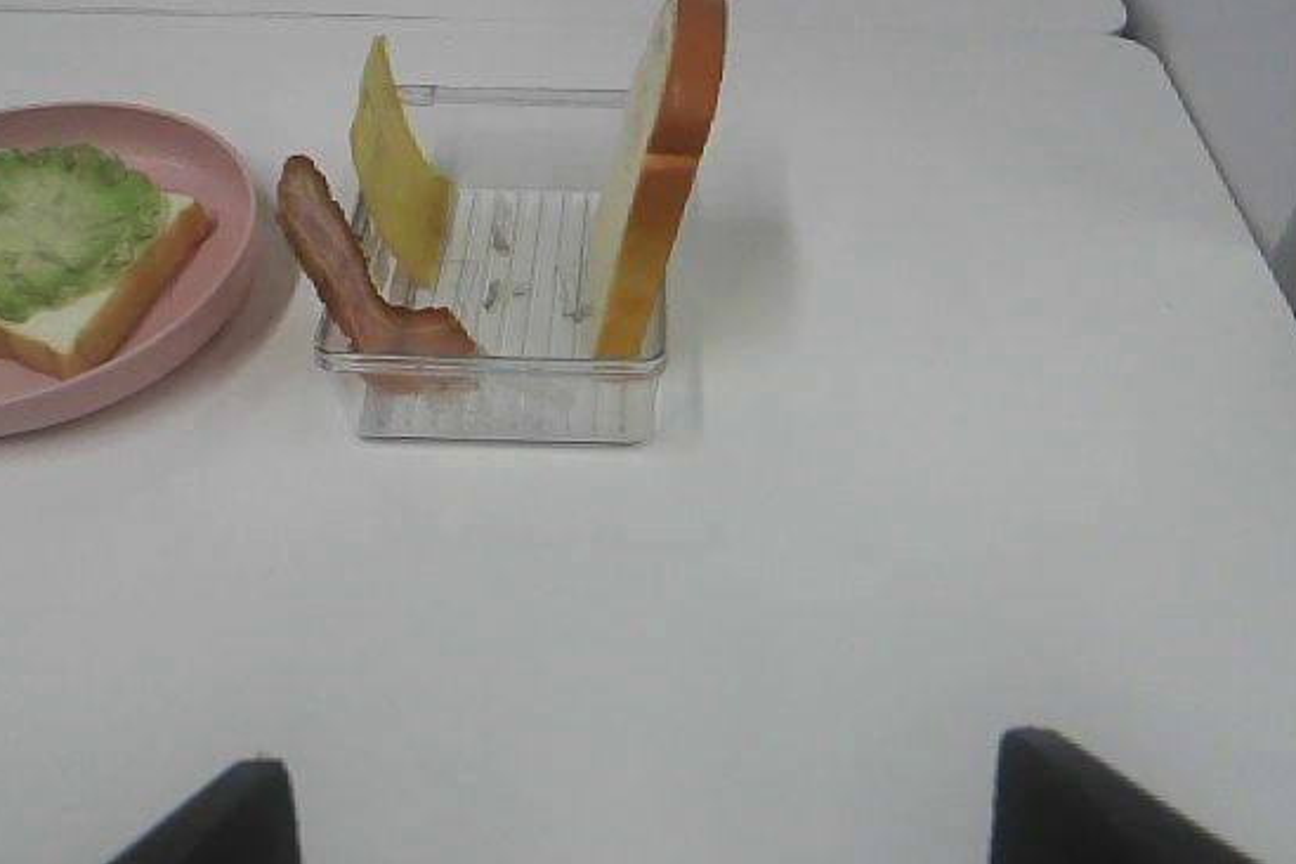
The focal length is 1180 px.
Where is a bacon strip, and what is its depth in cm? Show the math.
Location: (383, 326)
Edges: (276, 192), (427, 356)
Size in the image = sqrt((427 - 276)^2 + (356 - 192)^2) = 223 px
Actual size: about 8.0 cm
Distance from the camera = focal length * actual size / size in the image = 1180 * 8.0 / 223 = 42.3 cm
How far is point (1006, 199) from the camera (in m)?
0.578
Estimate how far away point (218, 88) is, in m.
0.638
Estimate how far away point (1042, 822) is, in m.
0.107
